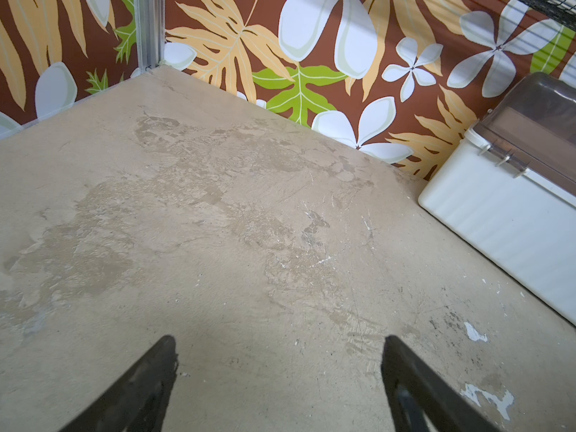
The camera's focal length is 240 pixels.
(1) Does point column 511, row 210 or point column 44, row 35 sit farther from the camera? Return JSON.
Solution: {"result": "point column 511, row 210"}
(2) Say the depth of point column 226, row 142. [m] Return JSON.
Solution: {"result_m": 0.374}
(3) Would you say point column 143, row 229 or point column 45, row 405 is farther from the camera? Return JSON.
Solution: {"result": "point column 143, row 229"}
(4) closest to cam between point column 187, row 144 and point column 300, row 395? Return JSON.
Solution: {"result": "point column 300, row 395"}
